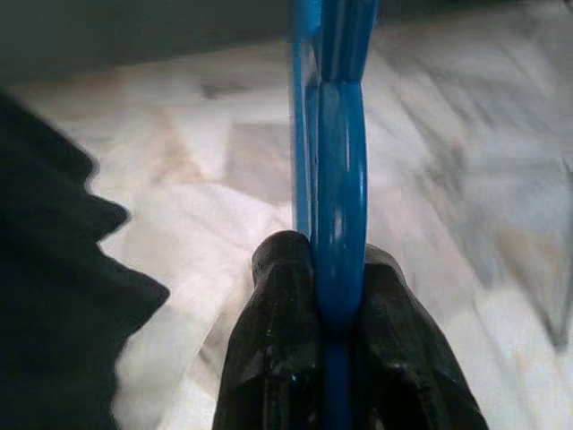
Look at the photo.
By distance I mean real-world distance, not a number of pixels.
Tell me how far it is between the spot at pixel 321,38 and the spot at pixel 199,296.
29.2 in
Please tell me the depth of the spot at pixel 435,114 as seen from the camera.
38.9 in
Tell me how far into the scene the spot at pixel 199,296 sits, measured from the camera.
29.6 in
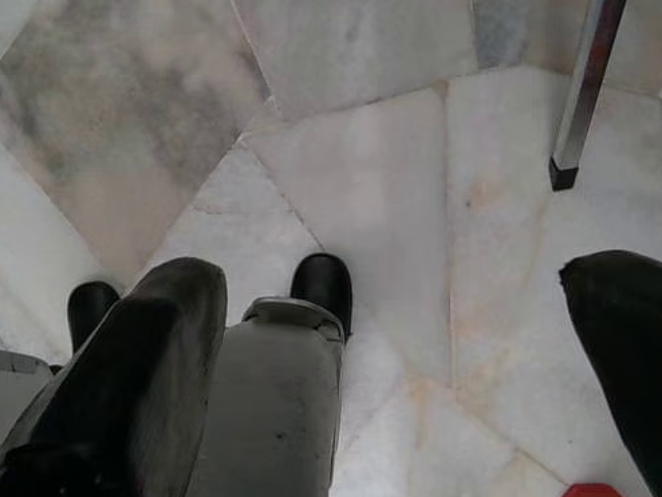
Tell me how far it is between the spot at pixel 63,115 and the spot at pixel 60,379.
26.5 in
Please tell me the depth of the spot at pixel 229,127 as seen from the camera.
24.7 in
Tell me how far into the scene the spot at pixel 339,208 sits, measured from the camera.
24.5 in
